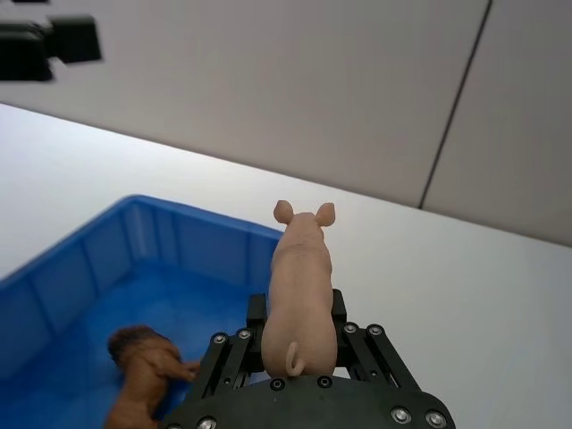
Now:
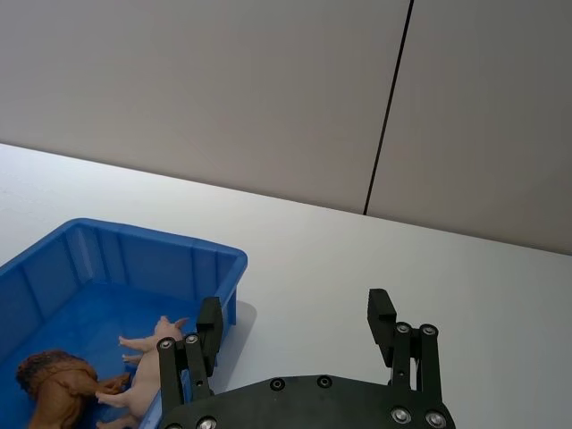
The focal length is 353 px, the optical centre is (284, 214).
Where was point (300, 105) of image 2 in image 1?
[361, 89]
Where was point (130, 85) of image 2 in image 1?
[186, 62]
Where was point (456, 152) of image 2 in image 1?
[532, 147]
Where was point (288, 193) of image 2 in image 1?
[339, 181]
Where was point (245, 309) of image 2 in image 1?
hidden
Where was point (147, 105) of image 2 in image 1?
[201, 84]
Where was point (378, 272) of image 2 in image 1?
[436, 271]
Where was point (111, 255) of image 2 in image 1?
[165, 234]
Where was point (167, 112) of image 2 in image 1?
[221, 91]
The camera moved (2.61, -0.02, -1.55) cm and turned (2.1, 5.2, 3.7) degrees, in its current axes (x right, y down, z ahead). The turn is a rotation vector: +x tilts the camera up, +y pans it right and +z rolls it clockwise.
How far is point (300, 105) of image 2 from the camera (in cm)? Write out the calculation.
In image 1: (361, 89)
Lens distortion: small
With the camera's turn undone = (361, 89) rotated by (-2.1, -5.2, -3.7) degrees = (320, 102)
Disparity in x = 320 - 300 = 20 px
Pixels from centre = 320 - 284 = 36 px
Depth = (focal length · move right - pixels from centre · move ahead) / disparity = (353 · 2.61 - 36 · (-1.55)) / 20 = (921.33 - (-55.8)) / 20 = 977.13 / 20 = 48.9 cm
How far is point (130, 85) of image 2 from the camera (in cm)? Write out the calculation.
In image 1: (186, 62)
Lens distortion: small
With the camera's turn undone = (186, 62) rotated by (-2.1, -5.2, -3.7) degrees = (143, 80)
Disparity in x = 143 - 130 = 13 px
Pixels from centre = 143 - 284 = -141 px
Depth = (focal length · move right - pixels from centre · move ahead) / disparity = (353 · 2.61 - (-141) · (-1.55)) / 13 = (921.33 - 218.55) / 13 = 702.78 / 13 = 54.1 cm
